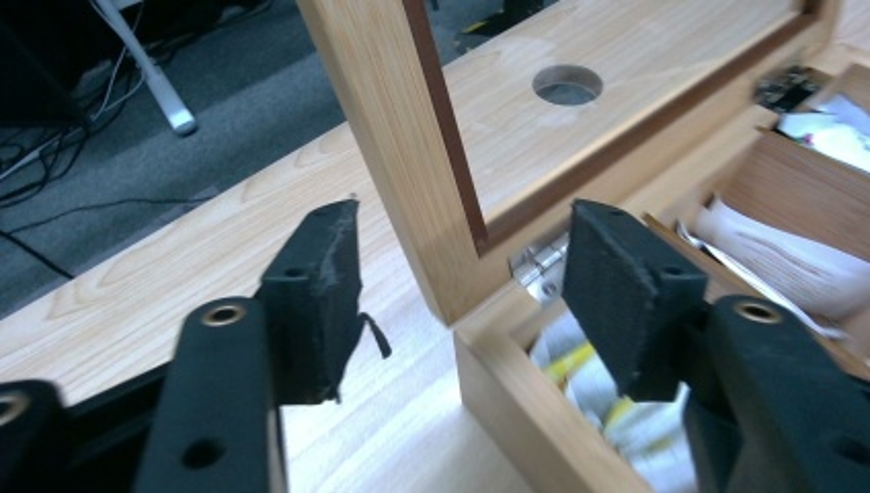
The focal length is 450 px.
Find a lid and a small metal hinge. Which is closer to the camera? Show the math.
Lid: at (526, 169), depth ≈ 27.7 cm
Small metal hinge: at (538, 261), depth ≈ 14.9 cm
Comparison: 14.9 < 27.7
Answer: small metal hinge
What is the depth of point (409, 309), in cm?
22.8
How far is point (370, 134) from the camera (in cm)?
10.3
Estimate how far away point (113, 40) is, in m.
1.59
